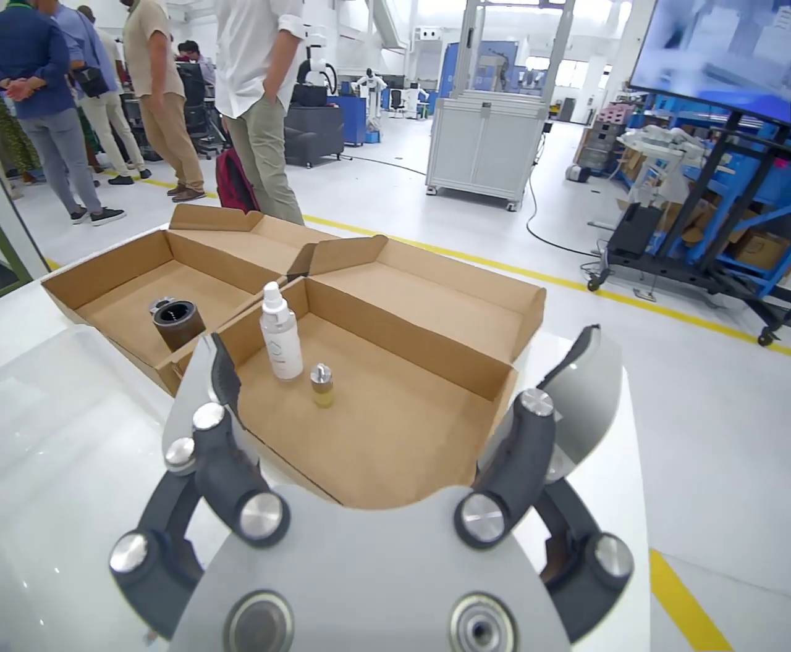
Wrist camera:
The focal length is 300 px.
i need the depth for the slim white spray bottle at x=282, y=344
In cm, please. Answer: Maybe 34.2 cm.
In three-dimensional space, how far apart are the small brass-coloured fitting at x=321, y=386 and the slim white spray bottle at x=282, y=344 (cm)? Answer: Somewhere around 6.6 cm.
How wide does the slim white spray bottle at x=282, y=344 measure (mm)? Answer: Maybe 38 mm.
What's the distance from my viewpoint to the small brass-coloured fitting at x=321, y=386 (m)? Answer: The depth is 0.338 m.
